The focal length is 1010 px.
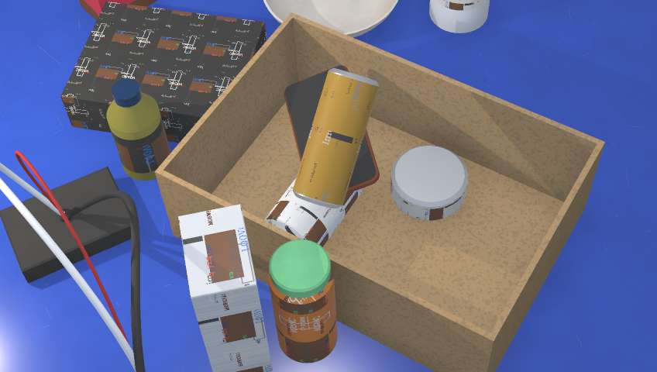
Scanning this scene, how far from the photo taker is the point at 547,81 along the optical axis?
1235 mm

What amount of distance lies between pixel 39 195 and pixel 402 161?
0.40 m

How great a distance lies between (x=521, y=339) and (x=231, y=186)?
36.8cm

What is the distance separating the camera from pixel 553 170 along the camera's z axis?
3.599ft

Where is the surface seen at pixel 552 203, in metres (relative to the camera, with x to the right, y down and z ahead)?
(0.251, 0.020, 1.128)

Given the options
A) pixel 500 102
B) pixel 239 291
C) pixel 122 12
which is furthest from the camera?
pixel 122 12

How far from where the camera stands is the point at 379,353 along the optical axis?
1.03 m

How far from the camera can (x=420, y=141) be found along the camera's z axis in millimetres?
1185

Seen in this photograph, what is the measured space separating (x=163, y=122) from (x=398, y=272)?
1.072 ft

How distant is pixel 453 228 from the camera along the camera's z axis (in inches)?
43.84

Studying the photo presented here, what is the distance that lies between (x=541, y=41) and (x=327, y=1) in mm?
282

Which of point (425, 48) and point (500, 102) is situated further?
point (425, 48)

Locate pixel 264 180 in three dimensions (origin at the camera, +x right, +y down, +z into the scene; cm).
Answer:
(-7.4, -0.7, 116.0)

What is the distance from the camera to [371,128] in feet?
3.93

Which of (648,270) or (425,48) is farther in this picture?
(425,48)

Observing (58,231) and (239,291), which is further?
(58,231)

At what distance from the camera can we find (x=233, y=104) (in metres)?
1.11

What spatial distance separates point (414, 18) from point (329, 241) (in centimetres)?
35.7

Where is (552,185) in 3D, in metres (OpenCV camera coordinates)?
(0.249, 0.000, 1.118)

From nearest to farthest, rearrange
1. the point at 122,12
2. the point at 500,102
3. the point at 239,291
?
the point at 239,291
the point at 500,102
the point at 122,12

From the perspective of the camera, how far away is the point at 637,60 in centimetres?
125.0

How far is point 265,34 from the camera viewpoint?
124.5cm

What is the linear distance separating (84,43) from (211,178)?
303 mm
